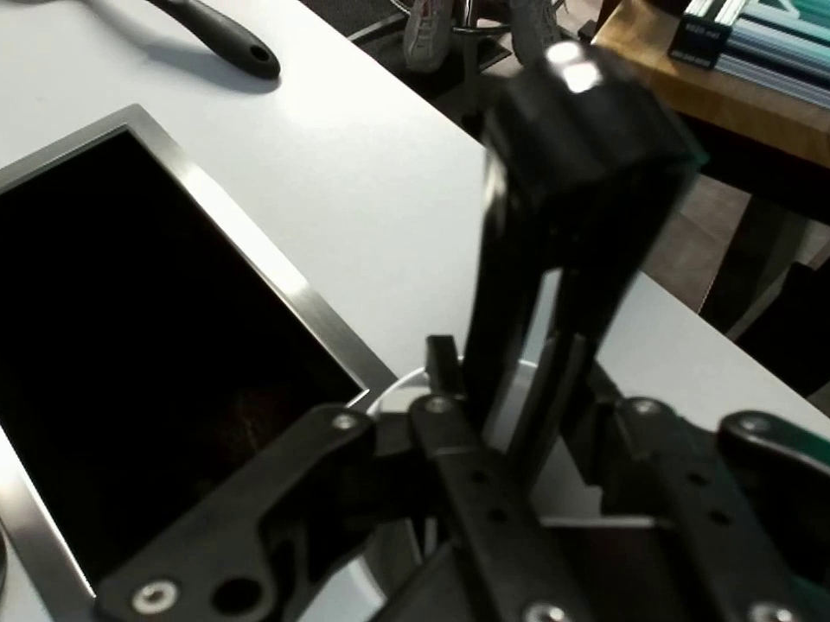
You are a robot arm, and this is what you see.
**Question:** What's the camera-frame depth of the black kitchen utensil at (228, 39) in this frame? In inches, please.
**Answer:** around 17.4 in

